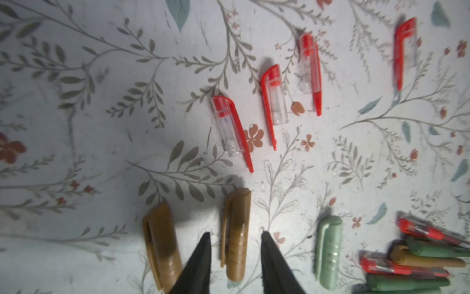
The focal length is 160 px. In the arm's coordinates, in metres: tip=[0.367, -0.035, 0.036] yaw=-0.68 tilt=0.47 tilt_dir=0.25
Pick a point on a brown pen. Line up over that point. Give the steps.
Brown pen: pixel (237, 203)
Where the gripper would land: (229, 228)
Error right in the picture ≈ 0.006 m
Error up in the picture ≈ 0.015 m
Picture right, in the arm's axes = (cos(yaw), sin(yaw)) = (cos(-0.68), sin(-0.68)) = (0.778, -0.629)
Picture up, in the arm's axes = (-sin(yaw), cos(yaw)) = (0.629, 0.778)
Move = error right × picture right + error up × picture up = 0.006 × (0.778, -0.629) + 0.015 × (0.629, 0.778) = (0.014, 0.008) m
Target = tip + move = (0.367, -0.035) + (0.014, 0.008) = (0.381, -0.027) m
Distance to move = √(0.014² + 0.008²) = 0.016 m
Lined up already (within 0.02 m)? 0.016 < 0.02, so yes
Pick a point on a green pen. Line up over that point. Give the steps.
Green pen: pixel (421, 247)
Where the gripper would land: (229, 228)
Error right in the picture ≈ 0.192 m
Error up in the picture ≈ -0.049 m
Picture right, in the arm's axes = (cos(yaw), sin(yaw)) = (cos(-0.68), sin(-0.68)) = (0.778, -0.629)
Picture up, in the arm's axes = (-sin(yaw), cos(yaw)) = (0.629, 0.778)
Move = error right × picture right + error up × picture up = 0.192 × (0.778, -0.629) + (-0.049) × (0.629, 0.778) = (0.119, -0.159) m
Target = tip + move = (0.367, -0.035) + (0.119, -0.159) = (0.486, -0.194) m
Distance to move = √(0.119² + (-0.159)²) = 0.199 m
Lined up already (within 0.02 m)? 0.199 ≥ 0.02, so no
